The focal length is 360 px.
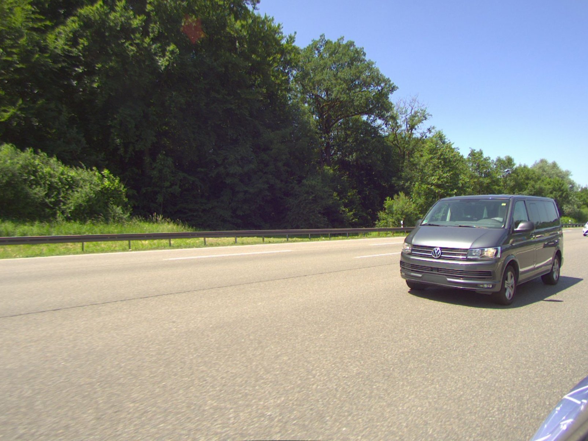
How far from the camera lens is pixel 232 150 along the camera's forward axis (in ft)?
109

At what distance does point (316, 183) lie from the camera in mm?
36317

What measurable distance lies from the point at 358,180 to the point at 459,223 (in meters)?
45.2

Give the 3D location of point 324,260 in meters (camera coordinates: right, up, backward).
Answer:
(1.04, -1.31, -12.64)

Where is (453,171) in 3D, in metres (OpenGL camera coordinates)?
(20.59, 6.14, -47.66)

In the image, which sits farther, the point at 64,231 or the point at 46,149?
the point at 46,149

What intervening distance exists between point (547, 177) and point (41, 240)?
81431 millimetres

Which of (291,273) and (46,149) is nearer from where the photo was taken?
(291,273)

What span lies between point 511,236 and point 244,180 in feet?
99.5

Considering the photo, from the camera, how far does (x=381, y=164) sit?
50440 millimetres

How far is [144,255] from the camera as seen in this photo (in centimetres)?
1408

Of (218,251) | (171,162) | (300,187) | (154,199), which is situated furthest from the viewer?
(300,187)

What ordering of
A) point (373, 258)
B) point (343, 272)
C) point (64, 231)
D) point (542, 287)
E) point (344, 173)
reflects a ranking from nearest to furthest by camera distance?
1. point (542, 287)
2. point (343, 272)
3. point (373, 258)
4. point (64, 231)
5. point (344, 173)

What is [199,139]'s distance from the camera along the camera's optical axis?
31262 mm

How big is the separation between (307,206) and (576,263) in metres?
25.3

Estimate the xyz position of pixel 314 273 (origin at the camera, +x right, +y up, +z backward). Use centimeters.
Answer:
(53, -130, -932)

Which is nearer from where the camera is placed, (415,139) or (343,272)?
(343,272)

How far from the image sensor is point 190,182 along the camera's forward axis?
3305cm

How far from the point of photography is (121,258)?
513 inches

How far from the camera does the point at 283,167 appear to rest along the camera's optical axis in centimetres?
3693

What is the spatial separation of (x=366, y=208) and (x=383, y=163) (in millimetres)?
6829

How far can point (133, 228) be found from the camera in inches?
805

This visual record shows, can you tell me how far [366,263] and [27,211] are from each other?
17.4 meters
